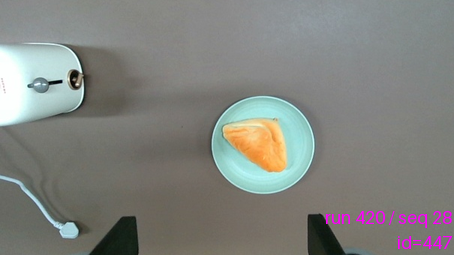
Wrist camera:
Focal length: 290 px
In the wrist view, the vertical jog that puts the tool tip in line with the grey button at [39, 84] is 6.0 centimetres up.
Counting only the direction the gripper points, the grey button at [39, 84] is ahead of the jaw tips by 29.8 centimetres.
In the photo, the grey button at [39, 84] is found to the left of the gripper.
